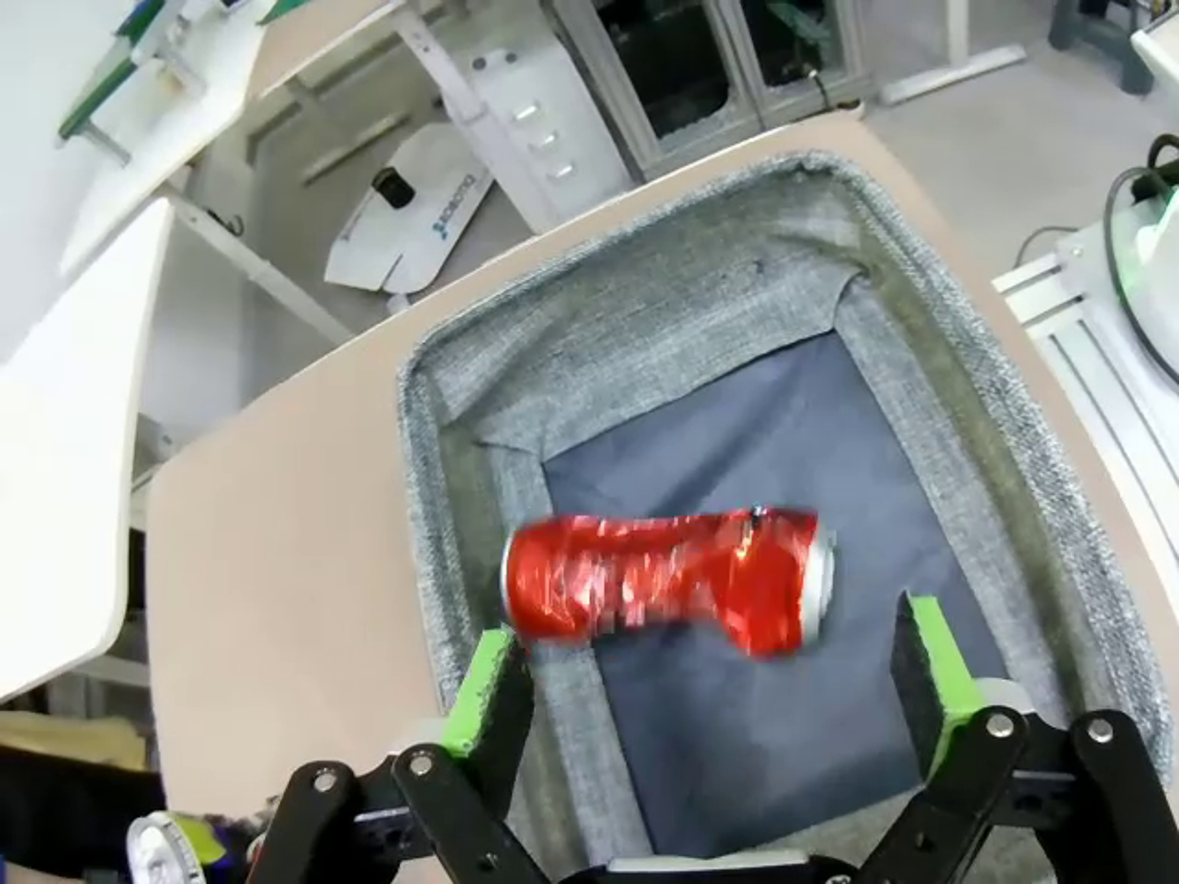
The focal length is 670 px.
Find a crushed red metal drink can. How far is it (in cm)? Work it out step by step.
Position in the image: (583, 579)
Edges: (501, 563), (830, 585)
Size in pixels = √((830 - 501)² + (585 - 563)²) = 330 px
Real size ≈ 12.6 cm
Distance from the camera = focal length × real size / size in pixels = 670 × 12.6 / 330 = 25.6 cm
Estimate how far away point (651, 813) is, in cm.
24.6
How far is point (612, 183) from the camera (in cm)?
150.0
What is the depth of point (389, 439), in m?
0.386
